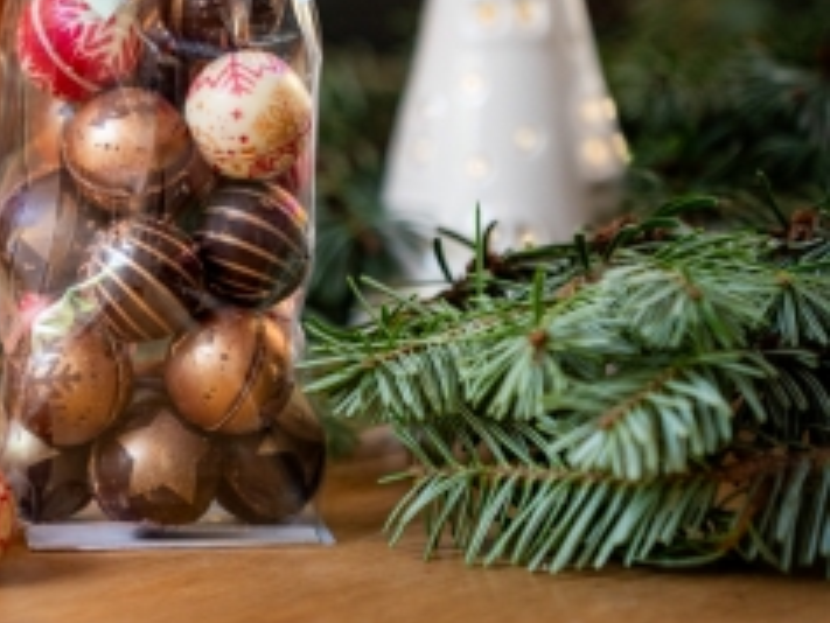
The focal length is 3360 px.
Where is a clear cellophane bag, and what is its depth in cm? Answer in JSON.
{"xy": [148, 106], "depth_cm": 67.3}
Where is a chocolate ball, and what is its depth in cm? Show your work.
Pixel: (155, 467)
Opposite edges: (92, 453), (218, 484)
Size in the image = √((218 − 92)² + (484 − 453)²) = 130 px
Real size ≈ 2.6 cm
Depth = focal length × real size ÷ size in the image = 3360 × 2.6 ÷ 130 = 67.2 cm
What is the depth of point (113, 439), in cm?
67.2
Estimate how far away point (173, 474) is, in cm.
66.9
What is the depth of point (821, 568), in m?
0.67
